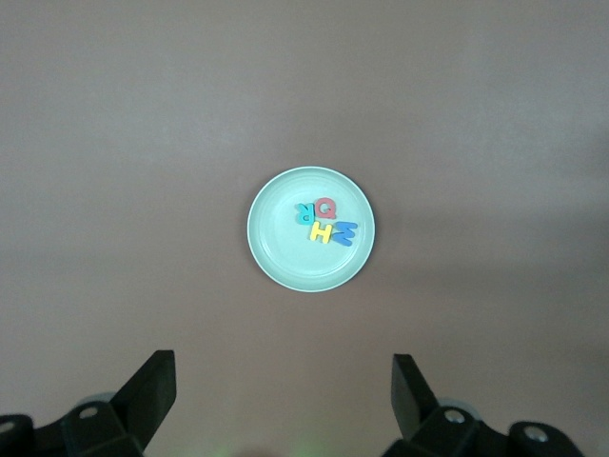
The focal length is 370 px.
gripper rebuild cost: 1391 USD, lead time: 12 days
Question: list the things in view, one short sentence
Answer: A plate, four letter pieces, two black gripper fingers and a plain surface.

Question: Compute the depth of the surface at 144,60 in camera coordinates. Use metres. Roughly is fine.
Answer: 0.56

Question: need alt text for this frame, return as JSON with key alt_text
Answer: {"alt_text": "Top-down view of colorful letter pieces on a mint plate between two black gripper fingers"}

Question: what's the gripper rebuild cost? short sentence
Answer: The gripper rebuild cost is 1391 USD.

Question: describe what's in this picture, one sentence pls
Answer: A round mint plate holding four colorful letter pieces sits on a plain grayish-brown surface, with two black gripper fingers at the bottom edge.

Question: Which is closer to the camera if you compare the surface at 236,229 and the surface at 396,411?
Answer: surface at 396,411

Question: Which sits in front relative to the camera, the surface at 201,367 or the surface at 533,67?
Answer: surface at 533,67

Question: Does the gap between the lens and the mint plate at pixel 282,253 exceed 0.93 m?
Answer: no

